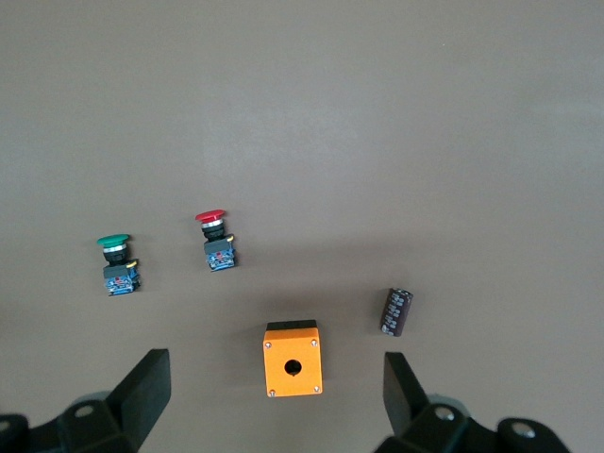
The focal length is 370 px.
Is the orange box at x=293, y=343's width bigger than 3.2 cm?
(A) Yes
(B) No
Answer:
A
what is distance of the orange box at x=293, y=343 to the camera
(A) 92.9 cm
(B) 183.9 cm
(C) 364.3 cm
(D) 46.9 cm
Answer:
D
